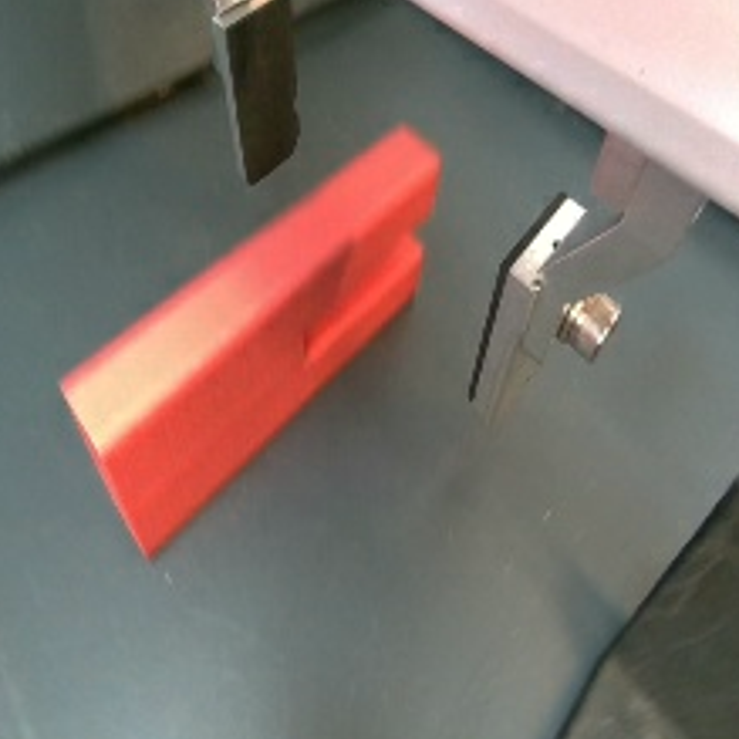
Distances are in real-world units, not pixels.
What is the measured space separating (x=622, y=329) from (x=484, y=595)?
8.9cm

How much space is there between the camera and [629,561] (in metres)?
0.14

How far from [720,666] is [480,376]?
6.6 centimetres

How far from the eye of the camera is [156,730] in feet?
0.36

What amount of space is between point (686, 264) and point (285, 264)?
0.15 metres

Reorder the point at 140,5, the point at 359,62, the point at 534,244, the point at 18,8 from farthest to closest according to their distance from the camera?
the point at 359,62 → the point at 140,5 → the point at 18,8 → the point at 534,244

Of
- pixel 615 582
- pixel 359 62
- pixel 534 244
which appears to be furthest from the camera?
pixel 359 62

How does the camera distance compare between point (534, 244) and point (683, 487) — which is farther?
point (683, 487)

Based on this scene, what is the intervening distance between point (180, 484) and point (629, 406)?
130 mm

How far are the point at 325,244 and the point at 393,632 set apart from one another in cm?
7.0

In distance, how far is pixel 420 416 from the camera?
15.3 centimetres

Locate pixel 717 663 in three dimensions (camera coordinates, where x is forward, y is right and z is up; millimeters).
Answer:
(112, 71, -45)

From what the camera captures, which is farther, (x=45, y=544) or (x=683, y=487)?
(x=683, y=487)

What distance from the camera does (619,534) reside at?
143mm

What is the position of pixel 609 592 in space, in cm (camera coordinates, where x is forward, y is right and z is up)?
(13.6, 6.0, -4.2)

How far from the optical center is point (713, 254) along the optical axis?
19.9 cm

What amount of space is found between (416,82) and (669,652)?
18.8 cm

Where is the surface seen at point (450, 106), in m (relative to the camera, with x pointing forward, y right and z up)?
(0.226, 0.035, 0.085)

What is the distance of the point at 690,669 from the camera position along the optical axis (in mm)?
114

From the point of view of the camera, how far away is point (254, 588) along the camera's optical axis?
4.95 inches

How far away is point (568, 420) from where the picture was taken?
15.8cm

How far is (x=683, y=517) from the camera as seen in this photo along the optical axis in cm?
14.7
